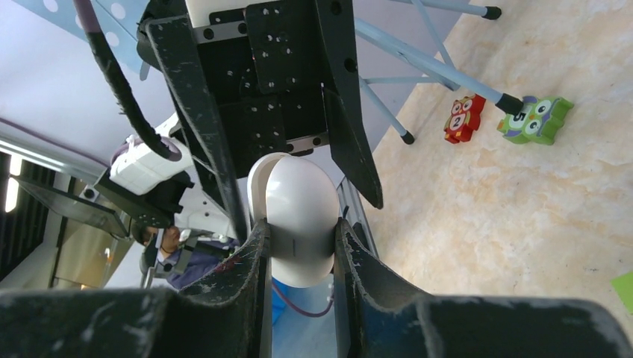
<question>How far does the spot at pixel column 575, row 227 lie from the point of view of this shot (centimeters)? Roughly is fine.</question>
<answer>29 cm</answer>
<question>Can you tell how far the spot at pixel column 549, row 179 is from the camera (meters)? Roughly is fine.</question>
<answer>0.33 m</answer>
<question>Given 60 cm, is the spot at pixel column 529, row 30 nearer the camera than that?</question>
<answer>yep</answer>
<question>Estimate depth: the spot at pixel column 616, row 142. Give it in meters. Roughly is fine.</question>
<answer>0.29 m</answer>
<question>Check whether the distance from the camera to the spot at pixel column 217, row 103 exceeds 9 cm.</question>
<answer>yep</answer>
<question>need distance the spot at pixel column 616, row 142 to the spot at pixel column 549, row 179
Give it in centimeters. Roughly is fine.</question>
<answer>6 cm</answer>
